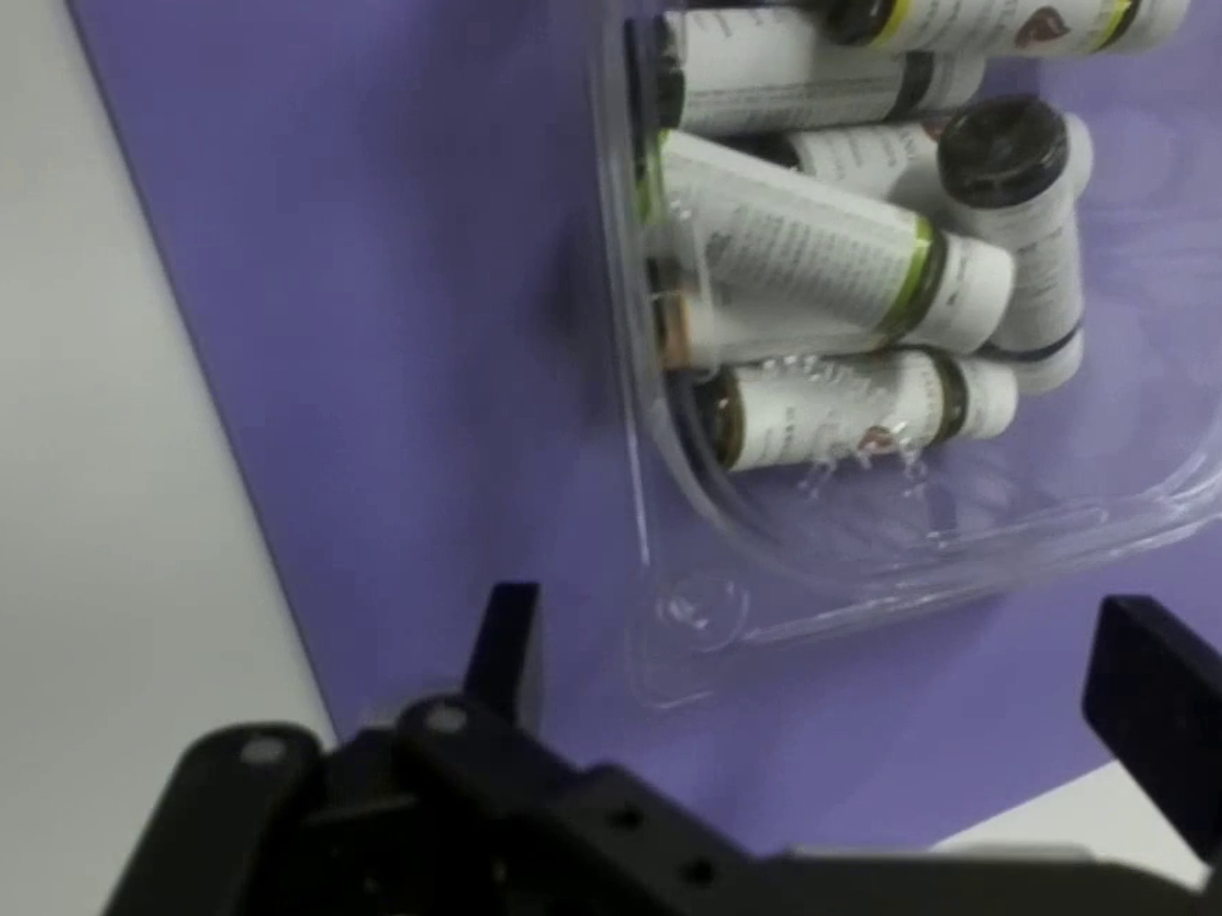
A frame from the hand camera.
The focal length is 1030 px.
Measuring x from the photo's centre, increasing to the left, is the plastic container at x=796, y=551's horizontal error positive or negative? Answer: Negative
Which edge of the photo, right or left, is the lid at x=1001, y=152 nearer to? Answer: Right
To centre the lid by extending the frame, which side should I extend, right or left? Answer: Right
